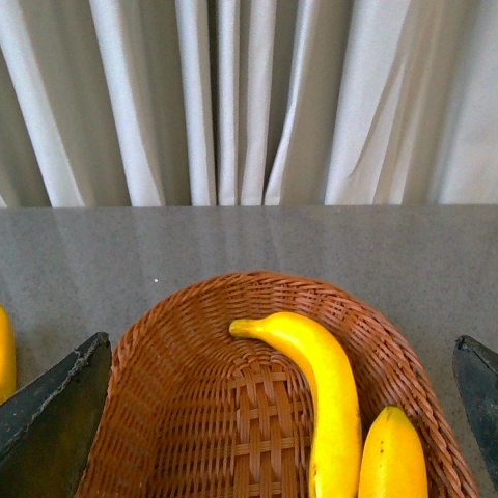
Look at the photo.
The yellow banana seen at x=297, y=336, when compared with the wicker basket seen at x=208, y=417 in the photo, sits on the right.
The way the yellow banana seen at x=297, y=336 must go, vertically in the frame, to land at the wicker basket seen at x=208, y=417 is down.
